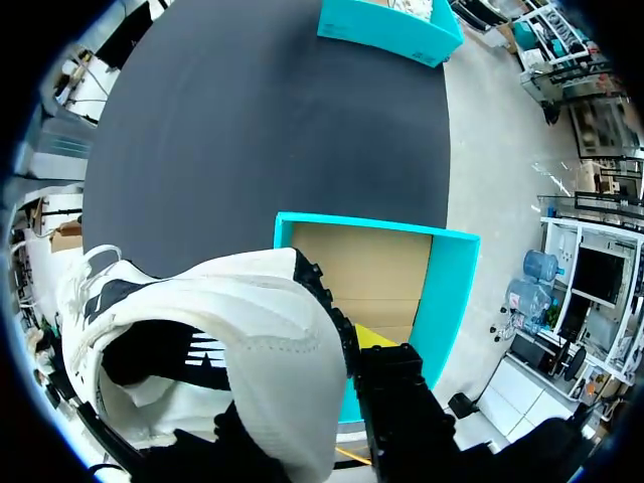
Tell me how far into the scene the spot at pixel (484,123) sits, measured from the camera. I need it in cm. No need to be exact. Write numbers in words.
Answer: one hundred twenty-two centimetres
Depth estimate for the spot at pixel (489,389), please. I need it in cm. No need to be exact. Write numbers in words.
Answer: one hundred seventy-three centimetres
Can you tell me which is farther away, the spot at pixel (346,149) or the spot at pixel (504,289)?
Answer: the spot at pixel (504,289)
Quick one: depth of the spot at pixel (317,161) in cm? No need to be exact. Write numbers in words.
Answer: thirty-five centimetres
